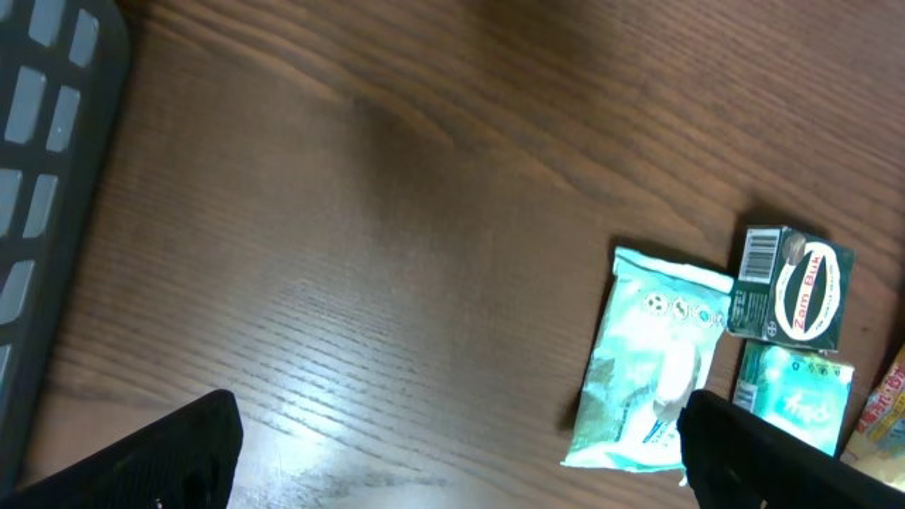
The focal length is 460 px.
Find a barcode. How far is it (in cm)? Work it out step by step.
Location: (761, 242)
Opposite edges: (754, 281), (764, 230)
Size in pixels = sqrt((764 - 754)**2 + (281 - 230)**2) = 52 px
Real size ~ 3.0 cm
Distance from the camera = focal length * real size / size in pixels = 460 * 3.0 / 52 = 26.5 cm
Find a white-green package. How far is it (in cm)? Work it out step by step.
Location: (668, 306)
Opposite edges: (625, 470), (676, 264)
Size in pixels = sqrt((676 - 625)**2 + (470 - 264)**2) = 212 px
Real size ~ 11.6 cm
Distance from the camera = focal length * real size / size in pixels = 460 * 11.6 / 212 = 25.2 cm
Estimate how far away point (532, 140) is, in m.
0.259
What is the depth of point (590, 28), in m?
0.260
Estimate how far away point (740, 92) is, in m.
0.273
